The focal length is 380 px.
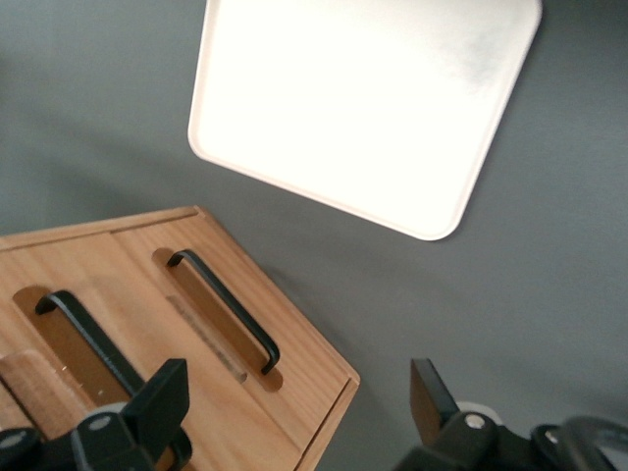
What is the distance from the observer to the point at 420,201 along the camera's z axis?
43.8 cm

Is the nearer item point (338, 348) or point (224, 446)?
point (224, 446)

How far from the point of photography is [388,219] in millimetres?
456

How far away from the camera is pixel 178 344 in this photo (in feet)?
1.20

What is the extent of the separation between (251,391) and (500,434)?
326 mm

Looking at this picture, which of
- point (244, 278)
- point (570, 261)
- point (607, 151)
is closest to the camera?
point (607, 151)

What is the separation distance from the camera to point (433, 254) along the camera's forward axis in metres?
0.45

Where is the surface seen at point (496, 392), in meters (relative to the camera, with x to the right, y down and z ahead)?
(0.214, 0.189, 0.453)

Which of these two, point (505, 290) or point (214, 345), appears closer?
point (214, 345)

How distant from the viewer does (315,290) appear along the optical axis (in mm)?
519

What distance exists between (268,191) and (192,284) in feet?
0.52

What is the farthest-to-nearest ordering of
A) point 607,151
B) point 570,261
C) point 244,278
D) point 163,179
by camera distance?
point 163,179 > point 244,278 > point 570,261 > point 607,151

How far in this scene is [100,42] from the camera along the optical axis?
1.877 ft

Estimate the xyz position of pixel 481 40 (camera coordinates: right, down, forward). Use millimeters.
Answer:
(166, -199, 382)

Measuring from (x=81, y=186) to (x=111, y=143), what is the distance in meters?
0.11

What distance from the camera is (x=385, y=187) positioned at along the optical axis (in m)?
0.45

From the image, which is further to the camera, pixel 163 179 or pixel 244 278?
pixel 163 179

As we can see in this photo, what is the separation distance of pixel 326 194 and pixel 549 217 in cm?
25.0

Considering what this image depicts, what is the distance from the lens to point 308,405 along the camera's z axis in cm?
42.1

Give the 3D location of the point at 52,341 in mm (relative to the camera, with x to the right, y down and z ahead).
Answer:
(-204, 81, 286)

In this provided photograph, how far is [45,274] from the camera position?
12.90 inches

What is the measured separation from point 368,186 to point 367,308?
159 millimetres

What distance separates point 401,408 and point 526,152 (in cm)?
35.6
